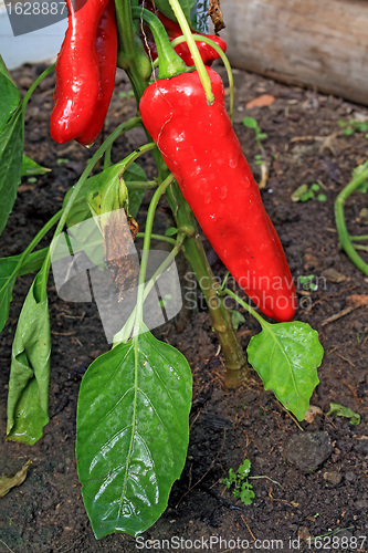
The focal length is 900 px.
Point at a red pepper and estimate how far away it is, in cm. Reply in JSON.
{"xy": [219, 187], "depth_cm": 48.7}
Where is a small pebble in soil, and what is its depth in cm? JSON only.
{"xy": [308, 450], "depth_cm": 56.1}
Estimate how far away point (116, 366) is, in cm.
49.1
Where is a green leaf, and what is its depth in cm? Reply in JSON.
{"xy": [132, 434], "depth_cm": 48.3}
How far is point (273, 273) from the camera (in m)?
0.531
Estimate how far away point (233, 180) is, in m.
0.489
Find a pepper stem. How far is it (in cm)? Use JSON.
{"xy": [208, 289], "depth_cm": 54.6}
